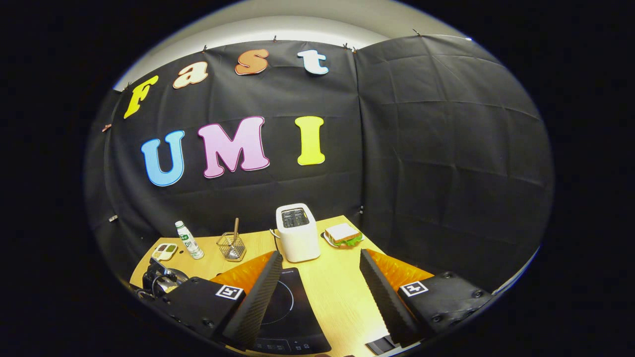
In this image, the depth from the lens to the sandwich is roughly 570 millimeters.
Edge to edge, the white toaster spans 119 millimeters.
